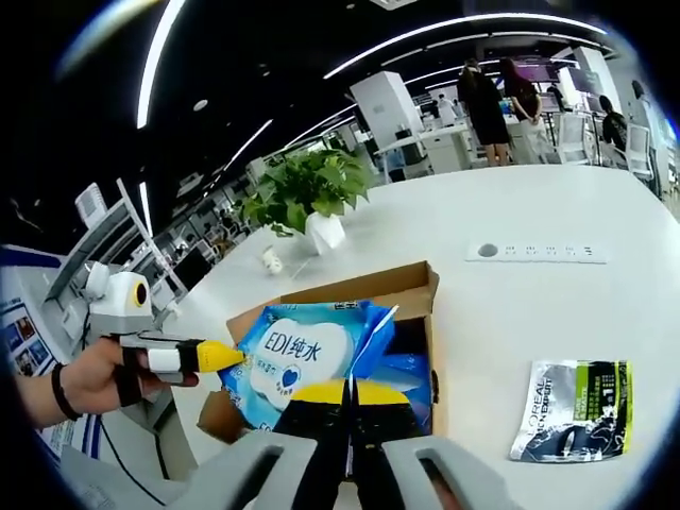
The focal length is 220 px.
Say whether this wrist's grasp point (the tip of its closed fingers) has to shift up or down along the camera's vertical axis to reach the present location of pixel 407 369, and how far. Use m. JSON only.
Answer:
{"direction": "down", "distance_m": 0.039}

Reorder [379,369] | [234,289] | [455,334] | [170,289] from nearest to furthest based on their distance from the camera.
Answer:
[379,369] < [455,334] < [234,289] < [170,289]

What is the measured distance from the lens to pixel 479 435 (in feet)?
0.495

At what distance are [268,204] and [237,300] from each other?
1.153 ft

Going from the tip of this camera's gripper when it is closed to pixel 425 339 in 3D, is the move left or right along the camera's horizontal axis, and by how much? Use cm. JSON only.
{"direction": "right", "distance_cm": 6.7}

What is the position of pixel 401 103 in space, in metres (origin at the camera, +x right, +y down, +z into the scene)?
(1.198, -3.870, 3.976)

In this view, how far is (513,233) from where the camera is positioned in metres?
0.358

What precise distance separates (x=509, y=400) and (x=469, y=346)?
9.2cm

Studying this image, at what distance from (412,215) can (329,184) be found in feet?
0.829

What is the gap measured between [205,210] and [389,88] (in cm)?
560.1

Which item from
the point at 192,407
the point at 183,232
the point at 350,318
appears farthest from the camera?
the point at 183,232

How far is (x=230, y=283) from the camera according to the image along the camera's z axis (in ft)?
2.959

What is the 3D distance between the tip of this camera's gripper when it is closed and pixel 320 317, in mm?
54

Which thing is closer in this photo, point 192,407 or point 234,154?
point 192,407

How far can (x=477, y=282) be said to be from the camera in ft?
1.043

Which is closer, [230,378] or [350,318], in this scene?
[350,318]

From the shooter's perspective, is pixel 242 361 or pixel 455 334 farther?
pixel 455 334

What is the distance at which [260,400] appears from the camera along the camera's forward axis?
0.146 meters

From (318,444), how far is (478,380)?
0.226 m

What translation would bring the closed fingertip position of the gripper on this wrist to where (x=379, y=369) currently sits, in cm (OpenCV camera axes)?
(2.0, 4.3, 8.3)

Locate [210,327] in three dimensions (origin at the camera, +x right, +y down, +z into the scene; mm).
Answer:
(-456, 184, 626)

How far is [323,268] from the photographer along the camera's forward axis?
59.7cm

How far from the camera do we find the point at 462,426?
0.553ft

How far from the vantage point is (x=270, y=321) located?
202 mm

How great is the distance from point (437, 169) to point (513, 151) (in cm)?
115.3

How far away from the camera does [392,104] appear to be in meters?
4.084

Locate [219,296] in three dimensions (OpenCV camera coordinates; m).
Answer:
(-0.540, 0.103, 0.823)
